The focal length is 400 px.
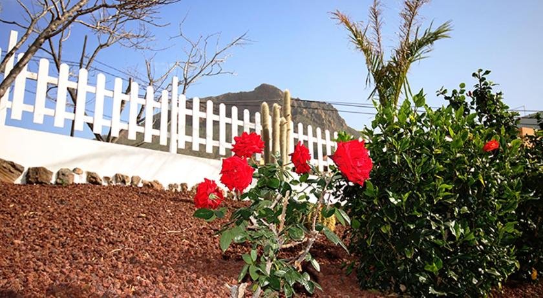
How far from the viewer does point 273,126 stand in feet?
19.2

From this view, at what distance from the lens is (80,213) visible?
3.77 meters

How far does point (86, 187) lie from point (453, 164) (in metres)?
4.15

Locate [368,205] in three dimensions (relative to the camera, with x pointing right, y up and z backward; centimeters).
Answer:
(70, -40, -288)

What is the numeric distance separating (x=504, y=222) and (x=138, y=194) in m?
3.95

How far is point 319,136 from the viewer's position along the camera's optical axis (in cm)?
898

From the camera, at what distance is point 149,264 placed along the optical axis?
2.81m

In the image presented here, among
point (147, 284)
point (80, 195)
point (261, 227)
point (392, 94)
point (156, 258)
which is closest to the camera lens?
point (261, 227)

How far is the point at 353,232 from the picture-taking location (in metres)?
3.11

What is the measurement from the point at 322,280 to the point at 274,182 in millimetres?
1475

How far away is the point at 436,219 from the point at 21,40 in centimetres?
568

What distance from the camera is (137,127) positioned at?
252 inches

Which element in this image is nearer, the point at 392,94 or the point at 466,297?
the point at 466,297

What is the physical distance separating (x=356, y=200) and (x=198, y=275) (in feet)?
4.04

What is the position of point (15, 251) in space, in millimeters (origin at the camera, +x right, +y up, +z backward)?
(-1795, -715, -2824)

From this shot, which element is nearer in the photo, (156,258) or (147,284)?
(147,284)

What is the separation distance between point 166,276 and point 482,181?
2403 millimetres

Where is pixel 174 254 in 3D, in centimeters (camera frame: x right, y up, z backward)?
(-74, -81, -306)

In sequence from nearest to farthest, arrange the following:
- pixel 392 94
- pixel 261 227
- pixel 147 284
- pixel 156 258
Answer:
pixel 261 227 → pixel 147 284 → pixel 156 258 → pixel 392 94

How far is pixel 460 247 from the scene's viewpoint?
3070 mm

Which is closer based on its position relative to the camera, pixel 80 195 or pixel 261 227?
pixel 261 227

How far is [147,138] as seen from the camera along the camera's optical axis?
21.0 ft

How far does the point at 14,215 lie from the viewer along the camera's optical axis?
3.61m
